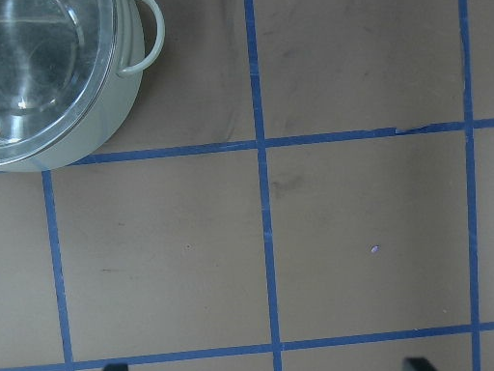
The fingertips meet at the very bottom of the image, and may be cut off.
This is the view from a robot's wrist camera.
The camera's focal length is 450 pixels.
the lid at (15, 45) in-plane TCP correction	Left: 219 mm and up: 186 mm.
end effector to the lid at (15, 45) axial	289 mm.
